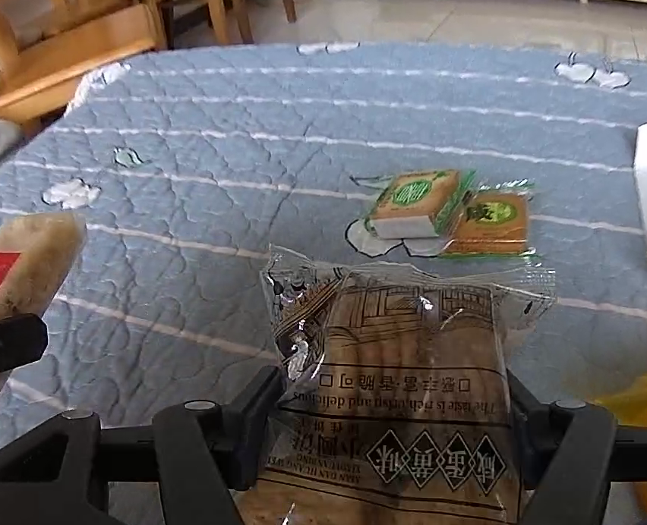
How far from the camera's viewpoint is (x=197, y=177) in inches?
15.82

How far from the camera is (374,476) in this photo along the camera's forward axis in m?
0.111

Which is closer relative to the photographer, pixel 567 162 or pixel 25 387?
pixel 25 387

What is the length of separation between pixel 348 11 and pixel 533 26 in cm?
88.1

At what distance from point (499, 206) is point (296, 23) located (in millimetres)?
2365

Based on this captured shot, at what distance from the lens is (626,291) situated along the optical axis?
254 mm

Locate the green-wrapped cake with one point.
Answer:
[415,202]

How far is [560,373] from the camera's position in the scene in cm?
22.6

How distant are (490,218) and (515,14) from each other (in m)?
2.316

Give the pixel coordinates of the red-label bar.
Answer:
[13,267]

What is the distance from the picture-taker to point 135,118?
0.512 metres

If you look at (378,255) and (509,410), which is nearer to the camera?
(509,410)

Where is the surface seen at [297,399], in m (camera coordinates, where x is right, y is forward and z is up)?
(-0.006, 0.122, -0.029)

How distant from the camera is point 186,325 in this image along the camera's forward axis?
0.941 feet

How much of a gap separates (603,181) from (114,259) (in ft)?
1.000

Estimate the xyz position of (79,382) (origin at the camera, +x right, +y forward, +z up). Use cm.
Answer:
(-12.3, 26.5, -5.9)

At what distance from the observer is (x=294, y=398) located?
0.402 ft

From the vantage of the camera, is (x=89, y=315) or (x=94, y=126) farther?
(x=94, y=126)

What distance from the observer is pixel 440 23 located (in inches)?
87.46

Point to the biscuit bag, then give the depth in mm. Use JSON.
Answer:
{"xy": [400, 369], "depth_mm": 121}
